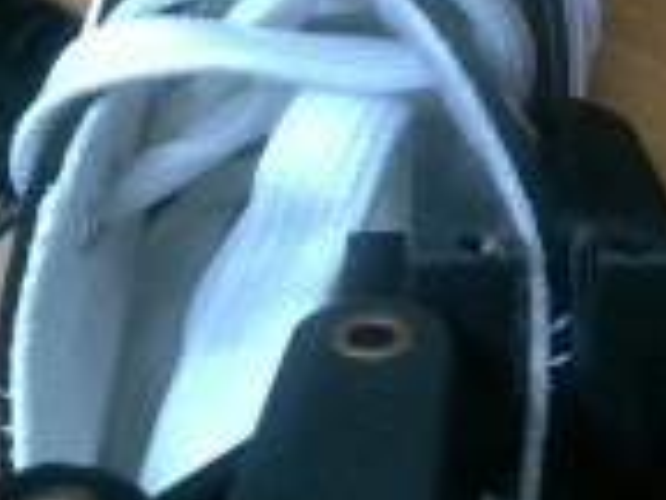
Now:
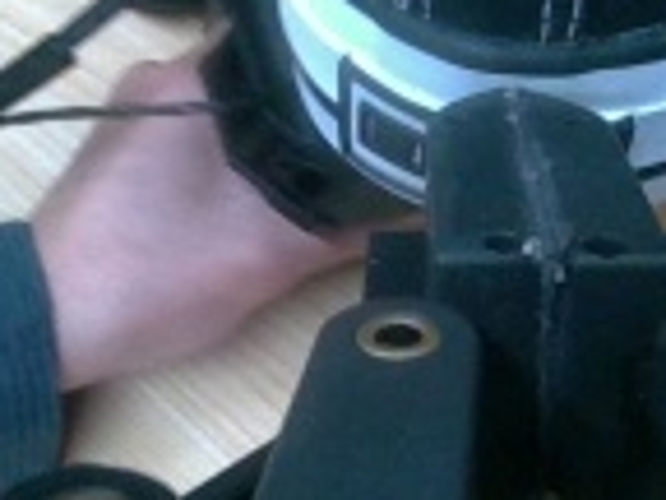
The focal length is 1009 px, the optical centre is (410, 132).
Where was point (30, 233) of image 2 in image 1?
out of view
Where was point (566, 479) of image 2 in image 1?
on the gripper
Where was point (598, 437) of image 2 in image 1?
on the gripper
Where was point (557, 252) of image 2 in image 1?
on the gripper
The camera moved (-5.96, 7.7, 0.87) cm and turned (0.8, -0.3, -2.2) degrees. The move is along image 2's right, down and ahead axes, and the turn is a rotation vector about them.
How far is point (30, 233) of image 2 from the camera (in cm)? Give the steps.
In image 1: out of view, so can't triangulate
Depth ≈ 28.2 cm
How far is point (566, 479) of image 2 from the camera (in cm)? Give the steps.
In image 1: it moves with the camera, so can't triangulate
Depth ≈ 8.3 cm
